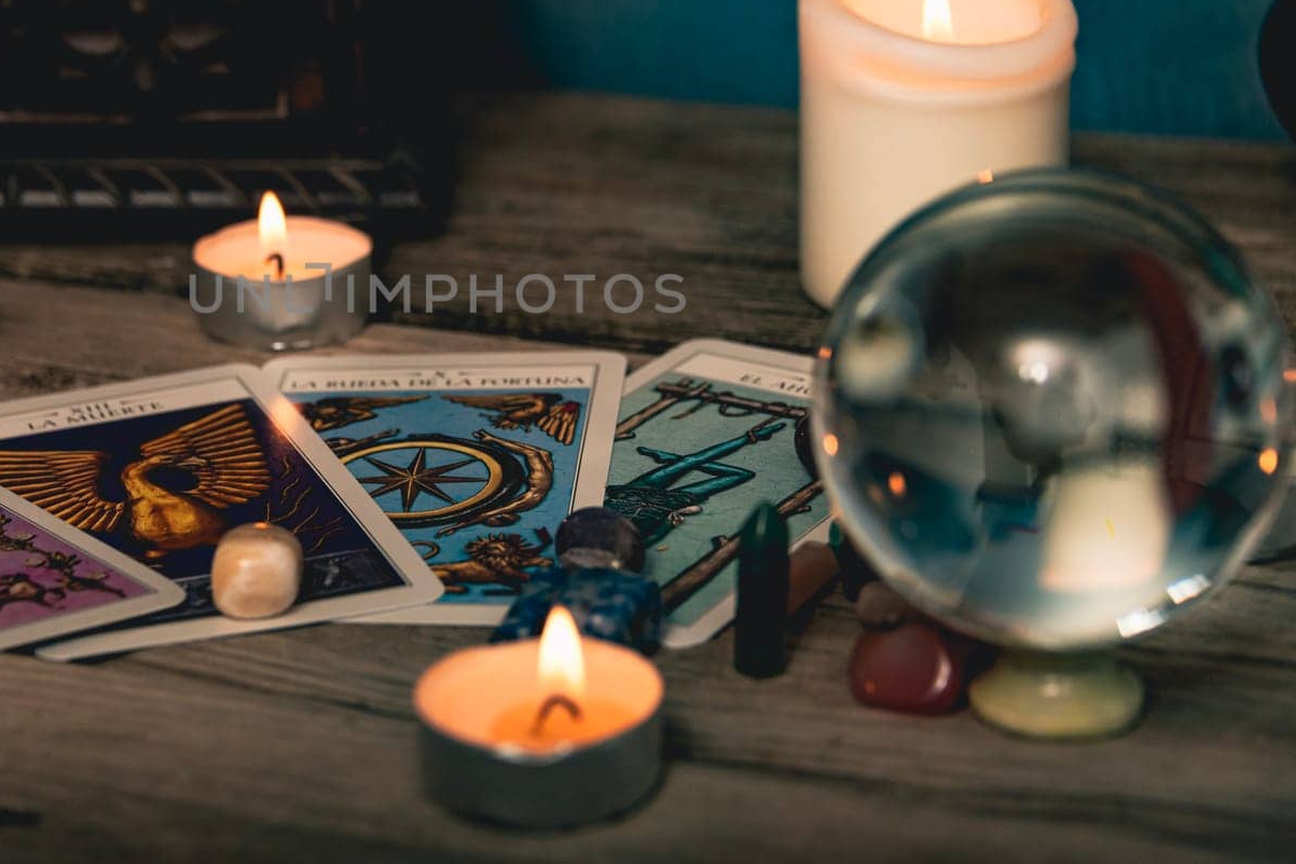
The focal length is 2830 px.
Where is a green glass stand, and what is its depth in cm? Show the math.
Pixel: (1059, 696)
Endpoints: (968, 690), (1145, 697)
Size in the image = sqrt((1145 - 968)^2 + (697 - 690)^2) = 177 px
Actual size: about 3.0 cm
Depth = focal length * actual size / size in the image = 2830 * 3.0 / 177 = 48.0 cm
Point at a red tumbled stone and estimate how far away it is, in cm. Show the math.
Pixel: (905, 671)
Endpoints: (850, 661), (964, 682)
Size in the image = sqrt((964 - 850)^2 + (682 - 661)^2) = 116 px
Actual size: about 2.0 cm
Depth = focal length * actual size / size in the image = 2830 * 2.0 / 116 = 48.8 cm
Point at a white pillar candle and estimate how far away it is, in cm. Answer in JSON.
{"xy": [921, 92], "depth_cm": 60.2}
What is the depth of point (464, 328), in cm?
65.6
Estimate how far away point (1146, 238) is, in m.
0.457
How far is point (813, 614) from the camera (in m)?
0.514
